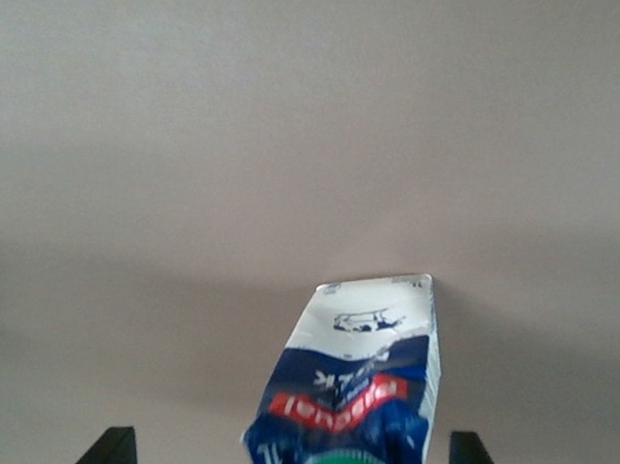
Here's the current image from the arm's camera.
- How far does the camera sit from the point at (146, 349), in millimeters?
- 386 mm
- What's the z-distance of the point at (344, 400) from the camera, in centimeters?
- 19.6 cm
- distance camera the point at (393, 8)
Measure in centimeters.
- 31.3 cm
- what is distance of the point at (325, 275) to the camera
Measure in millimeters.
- 349 mm
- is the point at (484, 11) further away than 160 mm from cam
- Yes
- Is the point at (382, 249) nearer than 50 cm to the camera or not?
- Yes
